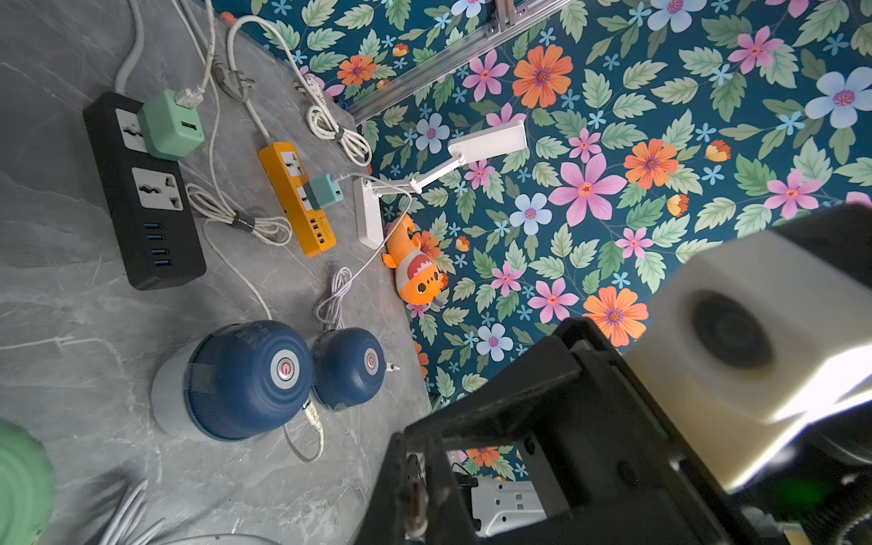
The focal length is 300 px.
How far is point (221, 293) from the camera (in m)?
0.336
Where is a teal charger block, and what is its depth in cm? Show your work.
Location: (170, 126)
Endpoints: (145, 143), (195, 109)
Size in the image = √((195 − 145)² + (143 − 109)²) = 60 px
True size ≈ 5.1 cm
Depth = focal length × true size / size in the image = 300 × 5.1 / 60 = 25.5 cm
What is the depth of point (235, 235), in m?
0.372
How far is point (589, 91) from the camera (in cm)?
64.0
